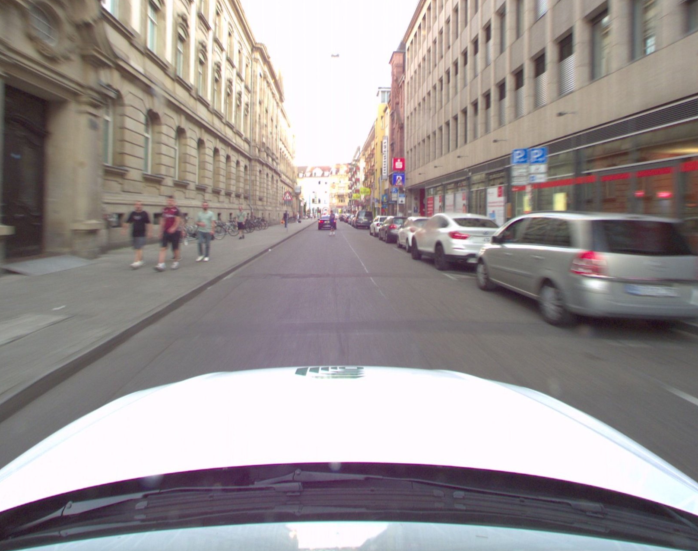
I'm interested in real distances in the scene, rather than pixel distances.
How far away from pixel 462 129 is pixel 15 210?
73.1 feet

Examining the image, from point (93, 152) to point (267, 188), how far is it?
114 feet

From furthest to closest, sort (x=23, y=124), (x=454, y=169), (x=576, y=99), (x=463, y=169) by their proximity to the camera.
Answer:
(x=454, y=169), (x=463, y=169), (x=576, y=99), (x=23, y=124)

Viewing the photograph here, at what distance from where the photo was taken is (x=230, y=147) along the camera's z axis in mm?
29831

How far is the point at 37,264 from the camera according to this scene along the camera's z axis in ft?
29.6

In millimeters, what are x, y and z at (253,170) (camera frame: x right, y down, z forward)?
(-9093, -9841, 38159)

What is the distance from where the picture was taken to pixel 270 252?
57.1 ft

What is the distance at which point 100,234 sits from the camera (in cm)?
1181

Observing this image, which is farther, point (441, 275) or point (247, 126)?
point (247, 126)

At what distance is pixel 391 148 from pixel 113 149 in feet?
124

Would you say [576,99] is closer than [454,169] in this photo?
Yes

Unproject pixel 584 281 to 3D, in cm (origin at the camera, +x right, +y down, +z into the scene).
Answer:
(294, 3, 555)

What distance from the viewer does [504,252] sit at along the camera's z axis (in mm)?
7578

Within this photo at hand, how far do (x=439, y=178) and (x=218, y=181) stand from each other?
1548cm

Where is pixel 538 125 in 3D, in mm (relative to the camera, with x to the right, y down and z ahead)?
(7039, -5571, 15439)

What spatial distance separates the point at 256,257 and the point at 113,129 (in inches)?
273

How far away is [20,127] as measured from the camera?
29.2ft

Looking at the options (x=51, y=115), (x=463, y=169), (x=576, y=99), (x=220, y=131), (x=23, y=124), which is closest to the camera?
(x=23, y=124)

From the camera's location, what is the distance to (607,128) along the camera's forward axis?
39.2 ft

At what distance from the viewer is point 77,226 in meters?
10.3

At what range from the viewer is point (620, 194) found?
44.1 ft

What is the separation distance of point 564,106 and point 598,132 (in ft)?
6.44
